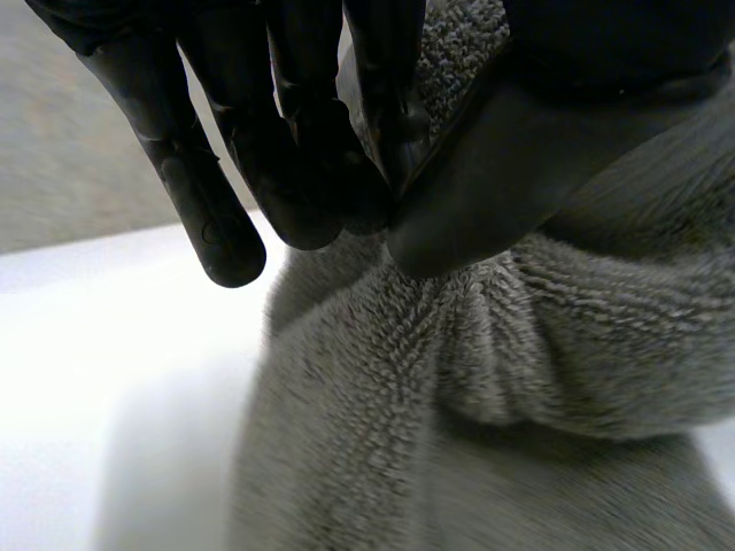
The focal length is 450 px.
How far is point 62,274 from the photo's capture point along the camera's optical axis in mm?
466

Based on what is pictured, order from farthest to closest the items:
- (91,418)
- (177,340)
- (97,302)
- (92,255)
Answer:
(92,255)
(97,302)
(177,340)
(91,418)

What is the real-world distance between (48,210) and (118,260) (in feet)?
0.513

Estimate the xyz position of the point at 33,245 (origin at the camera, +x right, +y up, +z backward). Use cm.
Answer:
(-42.5, 4.4, -56.7)

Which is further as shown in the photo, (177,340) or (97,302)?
(97,302)

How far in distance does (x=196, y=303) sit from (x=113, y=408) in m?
0.130

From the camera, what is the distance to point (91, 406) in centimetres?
25.4

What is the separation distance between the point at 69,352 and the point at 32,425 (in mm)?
77

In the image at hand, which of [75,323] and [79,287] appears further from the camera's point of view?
[79,287]

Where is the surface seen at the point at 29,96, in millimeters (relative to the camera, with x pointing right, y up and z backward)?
(-392, 211, -516)

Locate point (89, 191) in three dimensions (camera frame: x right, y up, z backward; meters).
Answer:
(-0.358, 0.113, -0.572)

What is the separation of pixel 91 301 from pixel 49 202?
254 millimetres

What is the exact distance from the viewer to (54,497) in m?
0.201

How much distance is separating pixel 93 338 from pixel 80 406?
89 mm

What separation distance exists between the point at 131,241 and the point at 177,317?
26.8cm

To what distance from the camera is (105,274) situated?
45.5cm

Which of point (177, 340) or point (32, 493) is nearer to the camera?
point (32, 493)

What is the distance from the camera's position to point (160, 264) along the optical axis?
1.545ft

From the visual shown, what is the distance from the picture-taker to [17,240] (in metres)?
0.559

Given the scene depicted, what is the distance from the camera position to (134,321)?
13.73 inches

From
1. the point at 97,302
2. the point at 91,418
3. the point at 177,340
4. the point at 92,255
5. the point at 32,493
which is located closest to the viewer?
the point at 32,493

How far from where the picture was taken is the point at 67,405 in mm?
258

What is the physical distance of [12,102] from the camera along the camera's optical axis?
512mm
